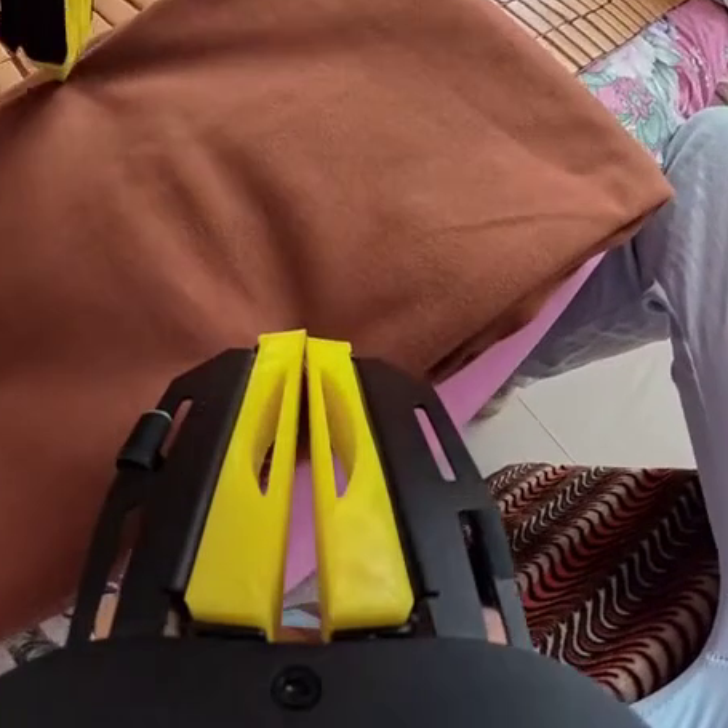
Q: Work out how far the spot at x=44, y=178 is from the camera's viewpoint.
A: 17.2 centimetres from the camera.
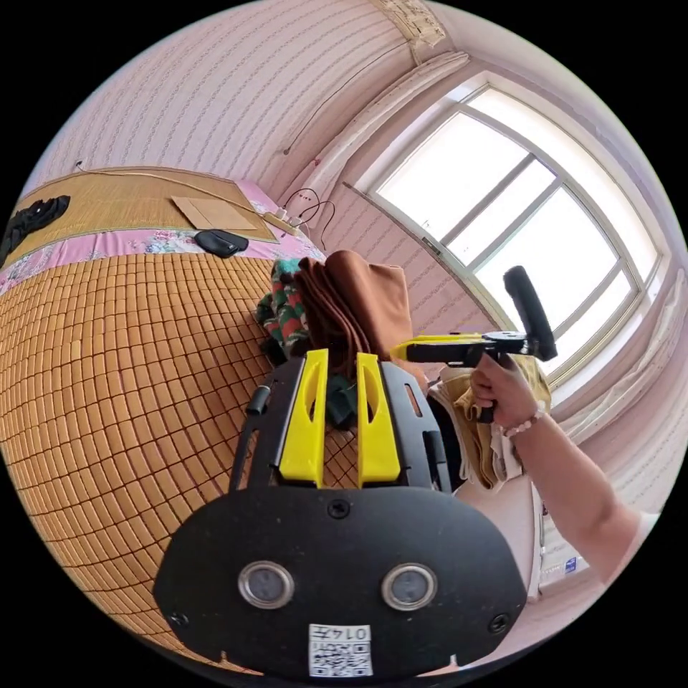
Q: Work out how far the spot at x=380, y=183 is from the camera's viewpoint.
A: 128.3 centimetres from the camera.
